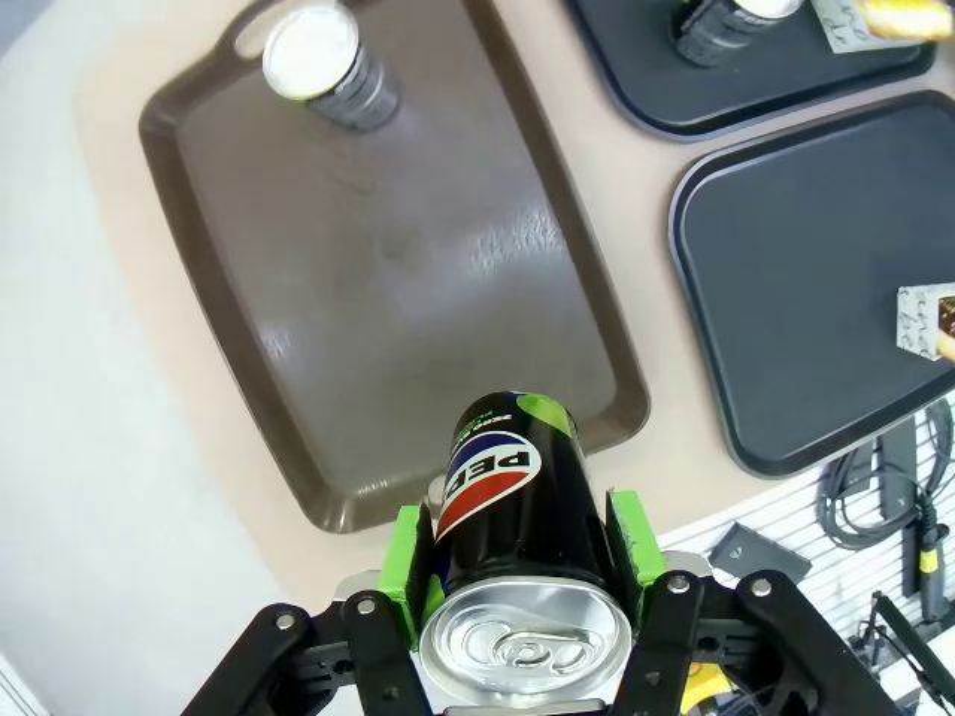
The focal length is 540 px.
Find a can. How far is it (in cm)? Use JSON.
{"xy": [528, 630], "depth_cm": 10.6}
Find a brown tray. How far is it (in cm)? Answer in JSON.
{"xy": [393, 275], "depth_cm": 38.4}
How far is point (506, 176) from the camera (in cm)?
36.0
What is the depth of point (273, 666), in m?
0.089
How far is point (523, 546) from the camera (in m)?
0.113
